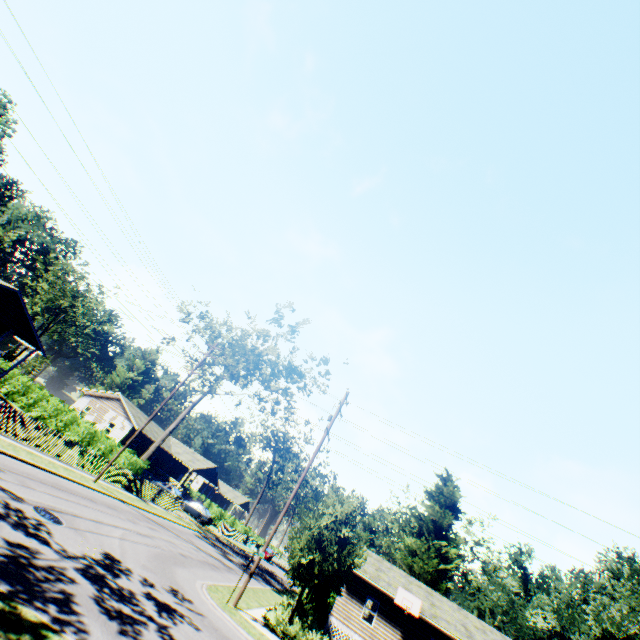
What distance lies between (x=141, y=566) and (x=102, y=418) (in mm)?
37322

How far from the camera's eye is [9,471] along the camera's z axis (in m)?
12.2

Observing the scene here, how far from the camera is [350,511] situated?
57.8 feet

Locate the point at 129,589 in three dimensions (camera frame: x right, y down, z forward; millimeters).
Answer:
(-5567, 7876, 9352)

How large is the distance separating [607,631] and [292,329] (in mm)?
50454

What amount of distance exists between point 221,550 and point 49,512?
23505mm

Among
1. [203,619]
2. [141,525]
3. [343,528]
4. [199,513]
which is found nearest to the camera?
[203,619]

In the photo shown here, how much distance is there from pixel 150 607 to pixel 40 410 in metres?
29.5

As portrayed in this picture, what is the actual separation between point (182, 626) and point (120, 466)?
62.0 feet

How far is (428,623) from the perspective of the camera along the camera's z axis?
23875 mm

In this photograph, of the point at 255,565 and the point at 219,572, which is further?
the point at 219,572

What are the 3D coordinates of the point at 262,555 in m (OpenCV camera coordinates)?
(-2.69, 11.02, 14.98)

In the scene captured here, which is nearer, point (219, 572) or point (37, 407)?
point (219, 572)

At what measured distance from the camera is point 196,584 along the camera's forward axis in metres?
14.2

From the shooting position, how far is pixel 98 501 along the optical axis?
16.8 metres

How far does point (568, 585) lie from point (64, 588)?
81400 millimetres

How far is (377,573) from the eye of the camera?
2648cm

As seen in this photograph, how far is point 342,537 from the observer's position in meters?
17.5

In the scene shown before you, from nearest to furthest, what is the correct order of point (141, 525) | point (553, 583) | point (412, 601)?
point (141, 525) → point (412, 601) → point (553, 583)

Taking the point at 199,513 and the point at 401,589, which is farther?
the point at 199,513

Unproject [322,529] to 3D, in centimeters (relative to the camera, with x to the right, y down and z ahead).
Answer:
(13, 1083, 1655)

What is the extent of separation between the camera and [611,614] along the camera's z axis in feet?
121

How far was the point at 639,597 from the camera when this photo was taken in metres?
40.9
